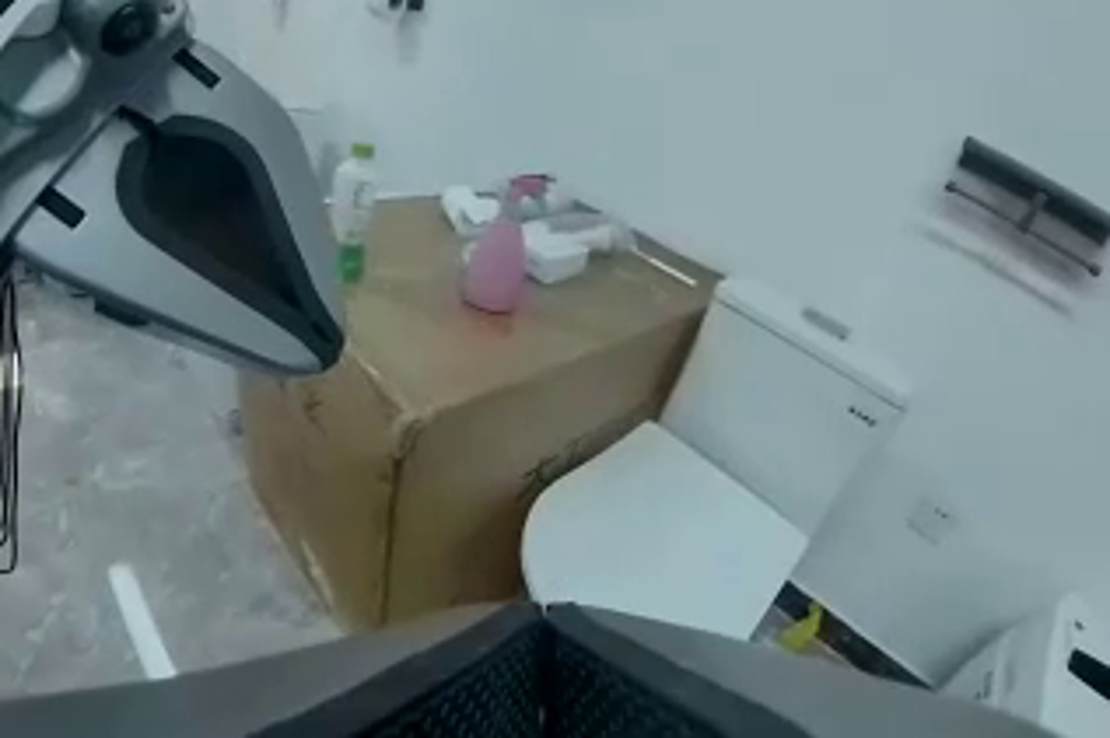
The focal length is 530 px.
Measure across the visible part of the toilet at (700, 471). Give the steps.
Real span ≈ 36.4 cm
Edge pixels: (638, 428), (808, 545)
Span in the image = √((808 - 638)² + (545 - 428)²) = 206 px
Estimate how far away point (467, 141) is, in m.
1.549
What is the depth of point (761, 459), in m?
0.879
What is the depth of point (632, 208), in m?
1.232
